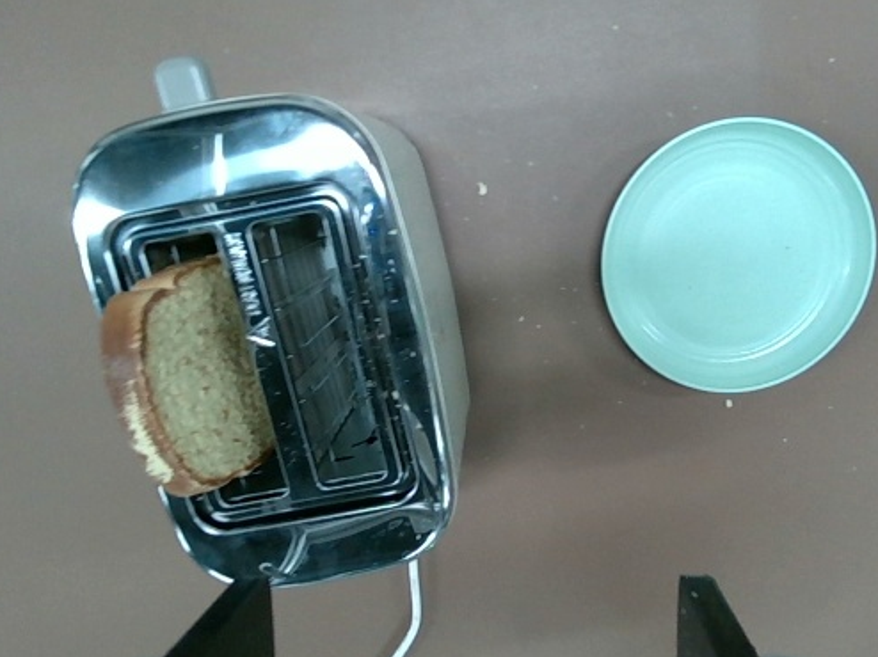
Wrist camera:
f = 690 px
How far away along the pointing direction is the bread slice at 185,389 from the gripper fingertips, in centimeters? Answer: about 14.8 cm
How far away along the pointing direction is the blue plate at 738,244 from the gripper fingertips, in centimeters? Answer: about 35.5 cm
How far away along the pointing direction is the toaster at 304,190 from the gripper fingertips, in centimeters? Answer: about 16.3 cm
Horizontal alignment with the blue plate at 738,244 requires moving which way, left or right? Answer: right
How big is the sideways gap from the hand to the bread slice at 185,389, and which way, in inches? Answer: left 5.6 in
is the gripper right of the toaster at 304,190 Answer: yes
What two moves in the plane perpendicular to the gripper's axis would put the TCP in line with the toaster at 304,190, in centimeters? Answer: left 9.0 cm / up 11.3 cm
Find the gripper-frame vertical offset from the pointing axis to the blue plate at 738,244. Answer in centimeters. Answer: up 9.6 cm
